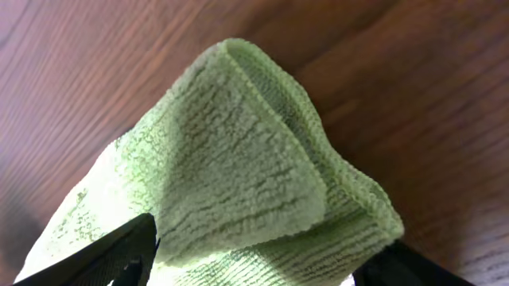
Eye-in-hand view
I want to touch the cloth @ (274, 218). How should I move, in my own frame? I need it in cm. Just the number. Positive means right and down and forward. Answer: (0.8, -1.0, -0.1)
